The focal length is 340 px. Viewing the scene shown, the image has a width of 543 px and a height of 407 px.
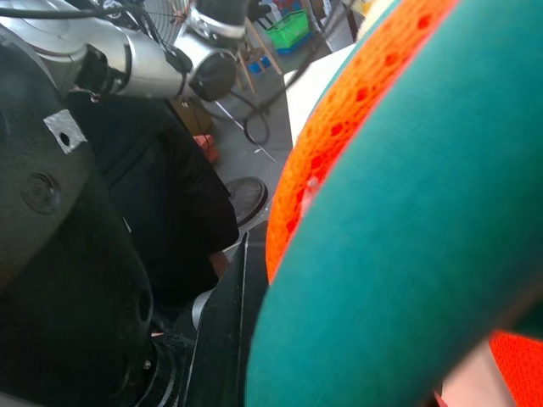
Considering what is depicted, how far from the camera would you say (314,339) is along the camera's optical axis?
0.054 metres

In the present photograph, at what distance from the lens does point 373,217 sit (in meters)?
0.051

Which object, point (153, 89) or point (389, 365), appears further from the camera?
point (153, 89)

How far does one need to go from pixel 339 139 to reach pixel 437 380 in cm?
4.3

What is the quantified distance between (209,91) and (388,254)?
0.362 metres

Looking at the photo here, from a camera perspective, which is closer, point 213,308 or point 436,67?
point 436,67

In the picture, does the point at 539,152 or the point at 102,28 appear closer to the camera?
the point at 539,152

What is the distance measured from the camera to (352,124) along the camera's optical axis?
0.062 m

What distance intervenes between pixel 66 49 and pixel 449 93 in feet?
0.926

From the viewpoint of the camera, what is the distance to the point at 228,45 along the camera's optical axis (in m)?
0.370

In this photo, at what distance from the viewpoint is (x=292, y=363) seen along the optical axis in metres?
0.056

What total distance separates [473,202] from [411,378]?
28 mm

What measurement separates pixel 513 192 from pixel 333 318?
0.101ft

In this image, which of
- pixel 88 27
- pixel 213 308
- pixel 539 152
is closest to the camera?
pixel 539 152

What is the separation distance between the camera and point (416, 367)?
0.162ft

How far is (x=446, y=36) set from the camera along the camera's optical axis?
48 mm

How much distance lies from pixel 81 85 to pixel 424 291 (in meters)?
0.313

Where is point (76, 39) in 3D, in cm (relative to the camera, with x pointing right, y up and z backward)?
(-14.5, 12.5, -25.3)

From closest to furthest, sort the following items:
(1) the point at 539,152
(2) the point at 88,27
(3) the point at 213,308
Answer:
(1) the point at 539,152
(3) the point at 213,308
(2) the point at 88,27

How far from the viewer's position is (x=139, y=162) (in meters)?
0.660

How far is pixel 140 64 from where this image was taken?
12.36 inches

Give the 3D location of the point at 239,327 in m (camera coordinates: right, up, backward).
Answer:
(-0.005, -0.024, -0.065)

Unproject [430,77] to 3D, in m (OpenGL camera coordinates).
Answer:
(0.024, 0.018, -0.049)
